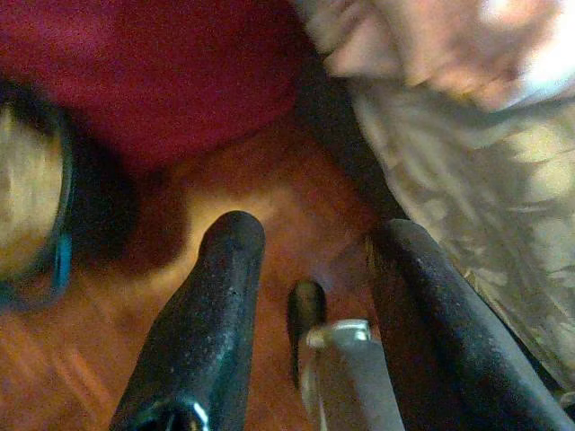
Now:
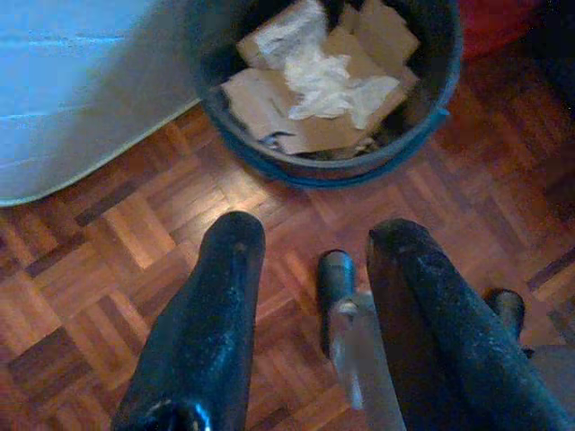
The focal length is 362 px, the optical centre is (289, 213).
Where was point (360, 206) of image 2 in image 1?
hidden
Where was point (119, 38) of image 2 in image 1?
out of view
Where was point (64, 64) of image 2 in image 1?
out of view
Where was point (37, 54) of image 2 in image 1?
out of view
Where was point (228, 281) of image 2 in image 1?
on the gripper
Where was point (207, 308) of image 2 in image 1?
on the gripper
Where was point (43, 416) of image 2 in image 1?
out of view
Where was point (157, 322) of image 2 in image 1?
on the gripper
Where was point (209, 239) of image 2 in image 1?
on the gripper
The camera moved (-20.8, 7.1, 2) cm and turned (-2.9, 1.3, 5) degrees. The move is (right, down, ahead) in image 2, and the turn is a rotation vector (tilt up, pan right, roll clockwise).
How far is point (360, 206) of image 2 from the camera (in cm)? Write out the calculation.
Match in image 1: hidden, so can't triangulate
Estimated depth ≈ 62.9 cm
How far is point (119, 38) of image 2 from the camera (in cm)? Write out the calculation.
Match in image 1: out of view, so can't triangulate
Estimated depth ≈ 34.9 cm
